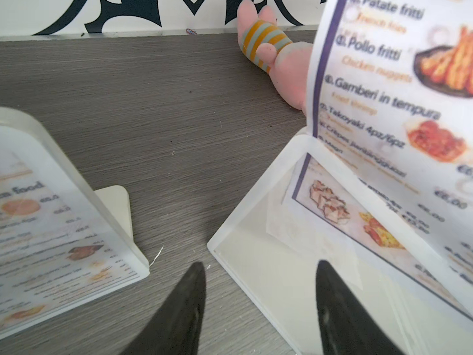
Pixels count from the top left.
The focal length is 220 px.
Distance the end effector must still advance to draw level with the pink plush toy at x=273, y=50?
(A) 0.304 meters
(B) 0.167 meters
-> A
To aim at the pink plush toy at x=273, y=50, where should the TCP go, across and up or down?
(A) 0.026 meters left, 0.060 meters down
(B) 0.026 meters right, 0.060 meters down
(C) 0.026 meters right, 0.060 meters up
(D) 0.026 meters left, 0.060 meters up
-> C
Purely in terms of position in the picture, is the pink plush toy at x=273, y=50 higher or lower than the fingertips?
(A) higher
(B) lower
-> A
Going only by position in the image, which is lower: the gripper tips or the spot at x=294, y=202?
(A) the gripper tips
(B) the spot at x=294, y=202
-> A
